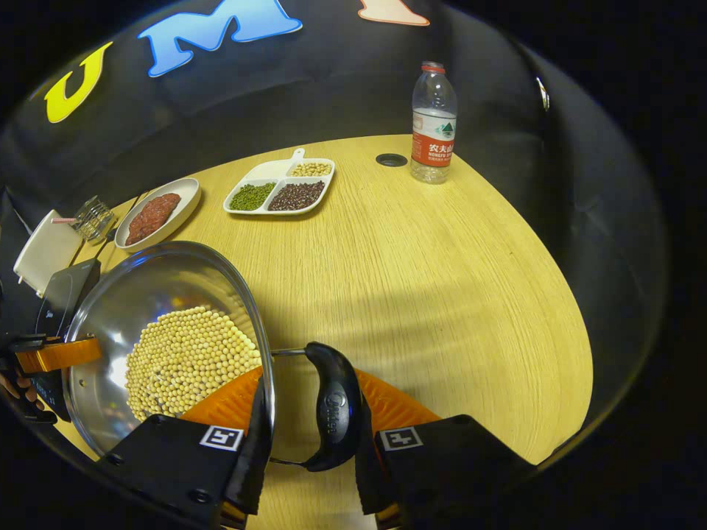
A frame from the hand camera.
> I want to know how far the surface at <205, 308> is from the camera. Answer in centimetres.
Depth: 19.3 centimeters.
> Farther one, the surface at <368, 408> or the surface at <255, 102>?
The surface at <255, 102> is deeper.
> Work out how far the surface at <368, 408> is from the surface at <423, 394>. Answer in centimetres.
Looks like 9.9 centimeters.
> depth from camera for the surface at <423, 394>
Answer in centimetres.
Maybe 16.0 centimeters.
